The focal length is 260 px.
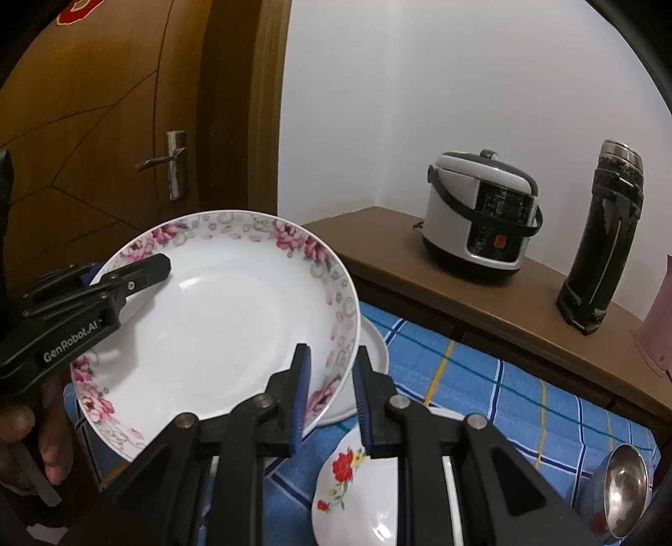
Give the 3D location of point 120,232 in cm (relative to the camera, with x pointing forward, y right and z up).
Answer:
(38.9, -42.7, 11.0)

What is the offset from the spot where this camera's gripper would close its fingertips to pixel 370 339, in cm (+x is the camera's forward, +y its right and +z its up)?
(17.5, 5.0, -2.8)

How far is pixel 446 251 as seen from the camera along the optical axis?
38.4 centimetres

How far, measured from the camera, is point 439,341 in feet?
0.99

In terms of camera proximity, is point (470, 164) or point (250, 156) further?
point (250, 156)

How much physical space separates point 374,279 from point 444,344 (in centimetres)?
13.7

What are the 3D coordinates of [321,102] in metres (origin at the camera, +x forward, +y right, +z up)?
(0.427, -0.016, 0.376)

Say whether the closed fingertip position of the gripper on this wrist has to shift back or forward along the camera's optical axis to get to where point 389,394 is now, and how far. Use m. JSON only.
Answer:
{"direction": "back", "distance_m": 0.046}

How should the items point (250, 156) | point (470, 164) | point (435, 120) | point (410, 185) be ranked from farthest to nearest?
point (410, 185)
point (435, 120)
point (250, 156)
point (470, 164)

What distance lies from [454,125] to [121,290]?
29.96 inches

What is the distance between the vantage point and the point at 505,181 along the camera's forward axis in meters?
0.29

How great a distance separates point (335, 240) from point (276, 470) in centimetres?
35.5

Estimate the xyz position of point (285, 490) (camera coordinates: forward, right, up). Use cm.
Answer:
(14.9, -3.3, -15.7)

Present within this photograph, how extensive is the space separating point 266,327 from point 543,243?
72.9 centimetres

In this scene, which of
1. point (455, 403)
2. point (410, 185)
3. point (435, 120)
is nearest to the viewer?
point (455, 403)

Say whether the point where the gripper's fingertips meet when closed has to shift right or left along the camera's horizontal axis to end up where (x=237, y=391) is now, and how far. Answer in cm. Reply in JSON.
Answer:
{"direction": "left", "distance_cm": 5.1}

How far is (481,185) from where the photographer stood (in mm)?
310

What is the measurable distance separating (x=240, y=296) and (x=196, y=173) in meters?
0.48

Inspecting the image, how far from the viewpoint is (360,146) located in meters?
0.59

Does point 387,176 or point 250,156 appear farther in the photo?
point 387,176

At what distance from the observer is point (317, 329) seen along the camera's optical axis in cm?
14.9

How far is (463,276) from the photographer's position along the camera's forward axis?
1.180 ft

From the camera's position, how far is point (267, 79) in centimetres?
31.2

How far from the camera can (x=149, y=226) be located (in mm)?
443

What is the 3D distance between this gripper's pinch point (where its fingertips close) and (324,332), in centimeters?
2.0

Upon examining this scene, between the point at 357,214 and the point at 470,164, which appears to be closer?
the point at 470,164

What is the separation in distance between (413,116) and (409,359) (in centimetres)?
66.6
